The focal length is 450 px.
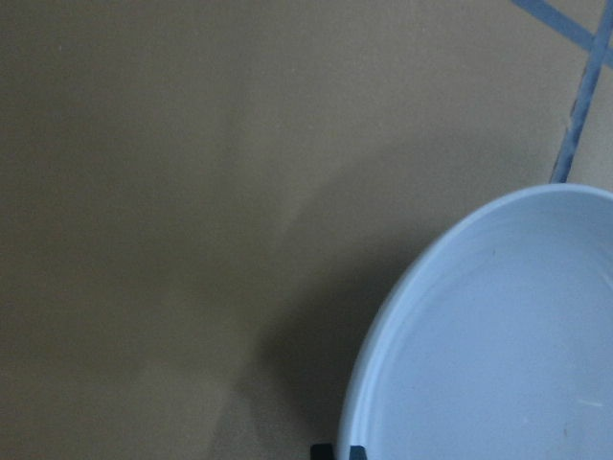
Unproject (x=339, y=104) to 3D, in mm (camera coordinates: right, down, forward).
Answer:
(13, -51, 176)

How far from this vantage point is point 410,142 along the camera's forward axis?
0.188m

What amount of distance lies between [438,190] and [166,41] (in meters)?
0.123

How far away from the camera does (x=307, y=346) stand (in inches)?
7.06

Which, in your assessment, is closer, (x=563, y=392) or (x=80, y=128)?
(x=80, y=128)

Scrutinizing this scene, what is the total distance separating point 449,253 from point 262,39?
10.9 cm

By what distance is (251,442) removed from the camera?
174mm

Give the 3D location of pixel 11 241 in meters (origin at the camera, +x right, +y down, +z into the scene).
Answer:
(-0.096, 0.003, 0.144)

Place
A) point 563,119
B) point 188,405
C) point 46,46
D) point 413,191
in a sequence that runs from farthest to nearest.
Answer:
1. point 563,119
2. point 413,191
3. point 188,405
4. point 46,46

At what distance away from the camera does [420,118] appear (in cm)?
18.9

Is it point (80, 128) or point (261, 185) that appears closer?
point (80, 128)

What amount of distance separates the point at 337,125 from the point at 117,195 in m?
0.086

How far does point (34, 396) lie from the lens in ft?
0.488

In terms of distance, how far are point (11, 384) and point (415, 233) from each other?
160 millimetres

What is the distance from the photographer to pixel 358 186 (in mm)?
182

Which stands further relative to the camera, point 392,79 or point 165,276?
point 392,79

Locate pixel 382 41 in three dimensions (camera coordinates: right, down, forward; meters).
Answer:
(0.031, -0.077, 0.181)

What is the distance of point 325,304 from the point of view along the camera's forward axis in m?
0.181

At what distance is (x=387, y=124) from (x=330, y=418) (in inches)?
4.88

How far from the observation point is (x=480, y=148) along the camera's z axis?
0.200 meters

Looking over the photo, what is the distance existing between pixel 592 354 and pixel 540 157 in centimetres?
9.7

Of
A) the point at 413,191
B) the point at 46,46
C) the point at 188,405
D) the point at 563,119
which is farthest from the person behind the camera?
the point at 563,119

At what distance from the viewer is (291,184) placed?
17.2 centimetres
